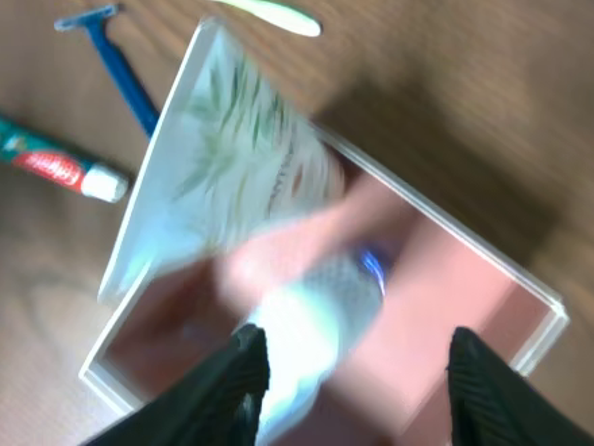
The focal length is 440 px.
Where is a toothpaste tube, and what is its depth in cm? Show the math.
Pixel: (0, 139)
Opposite edges: (40, 175), (53, 142)
Apparent span = sqrt((53 - 40)^2 + (175 - 142)^2) = 35 px
Physical span ≈ 2.7 cm
Depth = focal length * physical span / apparent span = 440 * 2.7 / 35 = 33.9 cm
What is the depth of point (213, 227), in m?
0.149
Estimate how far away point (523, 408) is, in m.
0.064
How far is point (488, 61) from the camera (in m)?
0.309
